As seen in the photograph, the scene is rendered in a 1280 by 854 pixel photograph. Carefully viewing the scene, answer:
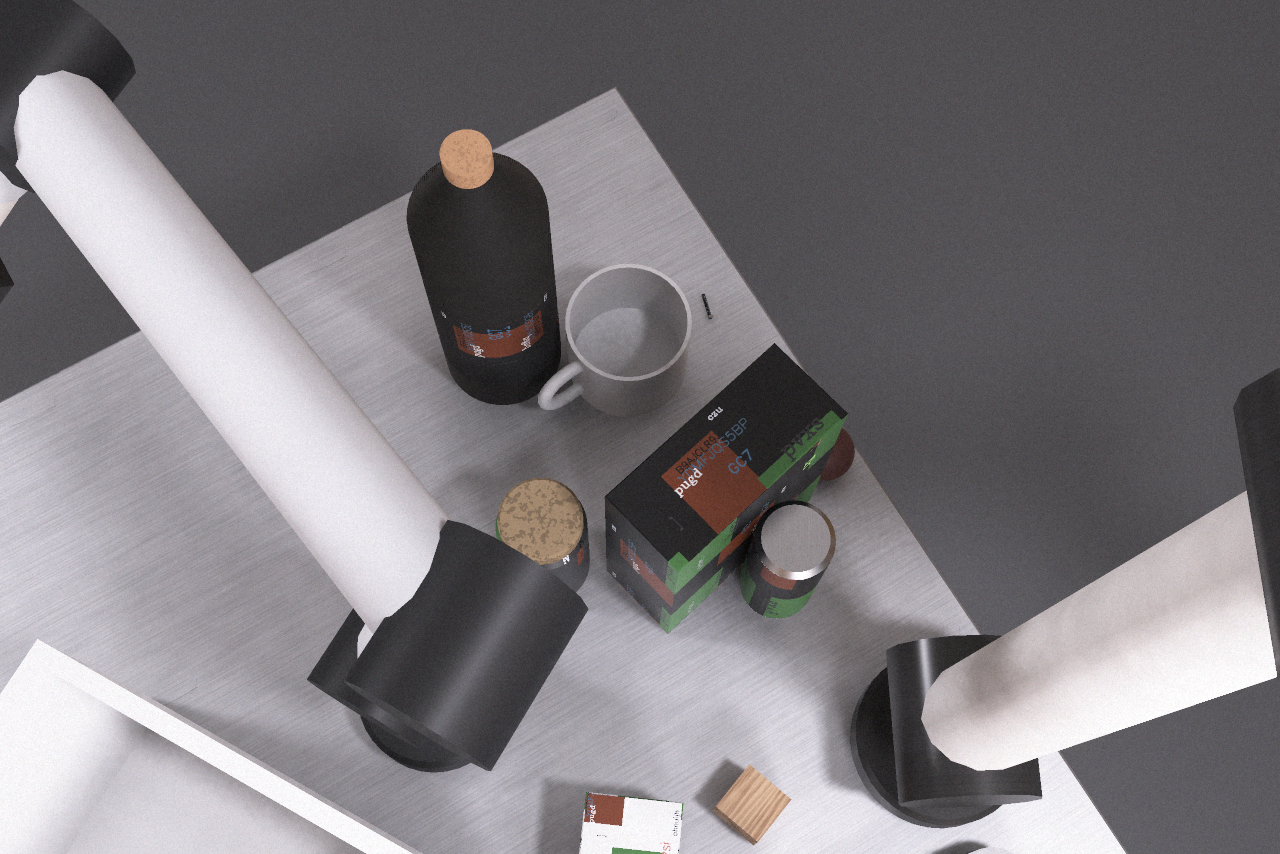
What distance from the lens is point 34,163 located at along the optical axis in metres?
0.787

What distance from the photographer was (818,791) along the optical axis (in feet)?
3.507

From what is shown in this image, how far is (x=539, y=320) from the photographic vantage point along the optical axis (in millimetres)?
1040

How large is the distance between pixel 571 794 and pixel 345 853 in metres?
0.159

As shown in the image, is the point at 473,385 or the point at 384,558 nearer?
the point at 384,558

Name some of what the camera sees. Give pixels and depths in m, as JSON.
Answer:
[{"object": "bottle", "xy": [487, 269], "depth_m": 0.931}, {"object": "can", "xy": [786, 558], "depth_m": 0.984}]

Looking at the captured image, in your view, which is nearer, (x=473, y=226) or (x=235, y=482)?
(x=473, y=226)

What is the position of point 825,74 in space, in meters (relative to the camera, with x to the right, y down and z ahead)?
(0.265, -0.504, 2.191)

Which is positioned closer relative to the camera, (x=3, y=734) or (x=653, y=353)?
(x=3, y=734)

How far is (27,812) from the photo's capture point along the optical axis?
94.9 cm

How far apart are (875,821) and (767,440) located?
0.304 metres

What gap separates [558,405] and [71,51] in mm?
440

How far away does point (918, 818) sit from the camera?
103.3 centimetres

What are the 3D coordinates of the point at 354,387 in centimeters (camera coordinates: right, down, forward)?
(-21.6, -3.0, 115.9)

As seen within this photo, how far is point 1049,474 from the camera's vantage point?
2.005 m

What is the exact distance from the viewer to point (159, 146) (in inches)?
84.19

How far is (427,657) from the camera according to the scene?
26.01 inches

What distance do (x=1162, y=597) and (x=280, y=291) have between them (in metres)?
0.766
